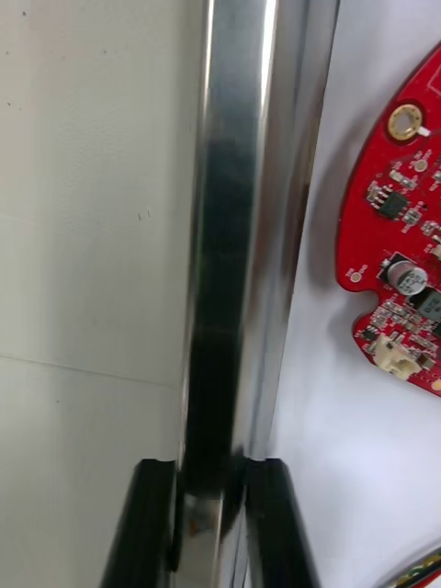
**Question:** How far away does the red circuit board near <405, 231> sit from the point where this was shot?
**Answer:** 7.4 centimeters

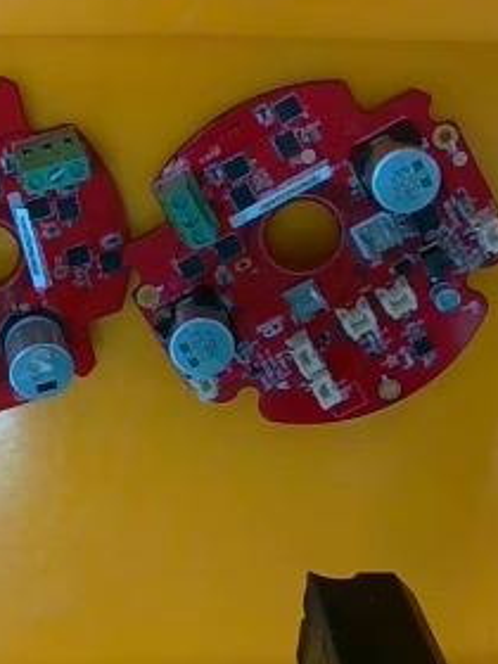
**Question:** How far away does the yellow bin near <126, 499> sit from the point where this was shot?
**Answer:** 28.9 centimeters

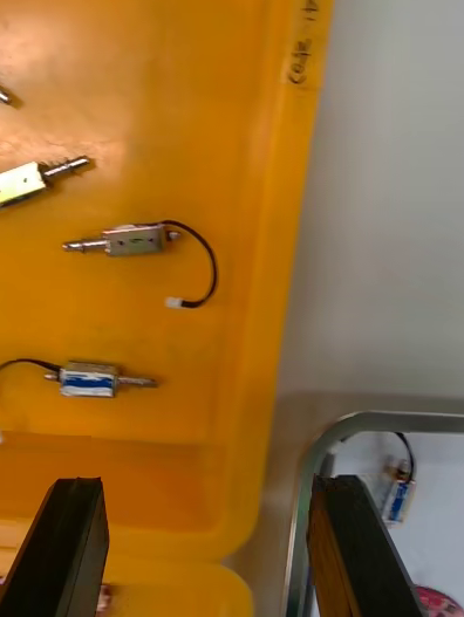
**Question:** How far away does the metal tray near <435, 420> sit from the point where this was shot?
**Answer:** 25.6 centimeters

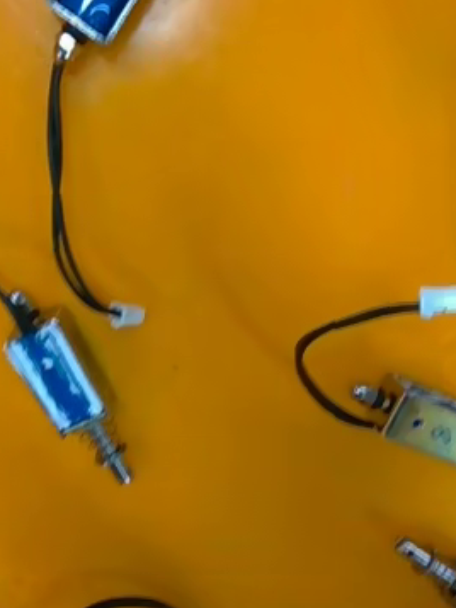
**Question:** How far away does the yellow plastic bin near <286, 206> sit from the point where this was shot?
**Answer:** 16.9 centimeters

